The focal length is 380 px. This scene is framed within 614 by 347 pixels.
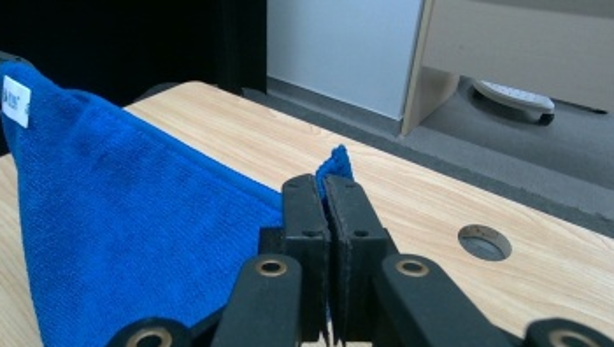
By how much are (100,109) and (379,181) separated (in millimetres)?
336

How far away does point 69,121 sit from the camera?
19.4 centimetres

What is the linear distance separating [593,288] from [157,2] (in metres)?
1.530

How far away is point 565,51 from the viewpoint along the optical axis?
1226mm

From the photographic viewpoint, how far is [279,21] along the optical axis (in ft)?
5.852

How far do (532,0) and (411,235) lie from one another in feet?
3.841

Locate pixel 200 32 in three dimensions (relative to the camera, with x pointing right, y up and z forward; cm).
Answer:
(-45.7, 60.6, 162.1)

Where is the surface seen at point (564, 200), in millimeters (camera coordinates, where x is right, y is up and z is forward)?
(874, -94, 1343)

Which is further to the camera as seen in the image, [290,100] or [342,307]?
[290,100]

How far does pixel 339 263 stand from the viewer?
0.081 metres

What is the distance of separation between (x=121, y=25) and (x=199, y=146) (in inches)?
42.33

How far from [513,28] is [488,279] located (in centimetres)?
119.9

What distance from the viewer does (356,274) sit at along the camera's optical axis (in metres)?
0.078

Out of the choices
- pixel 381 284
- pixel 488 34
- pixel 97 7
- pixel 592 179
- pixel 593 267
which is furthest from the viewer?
pixel 592 179

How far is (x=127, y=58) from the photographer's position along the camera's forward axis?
139.1 centimetres

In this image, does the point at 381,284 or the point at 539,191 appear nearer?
the point at 381,284

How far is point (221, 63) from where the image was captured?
65.71 inches

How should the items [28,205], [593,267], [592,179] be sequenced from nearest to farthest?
[28,205]
[593,267]
[592,179]

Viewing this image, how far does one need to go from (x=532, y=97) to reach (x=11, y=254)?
194.8 cm

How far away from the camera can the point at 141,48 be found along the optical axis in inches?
55.93

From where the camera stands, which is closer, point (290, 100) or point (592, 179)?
point (592, 179)

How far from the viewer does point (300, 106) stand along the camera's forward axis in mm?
1875

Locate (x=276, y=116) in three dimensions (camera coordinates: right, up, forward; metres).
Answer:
(-0.048, 0.088, 0.591)
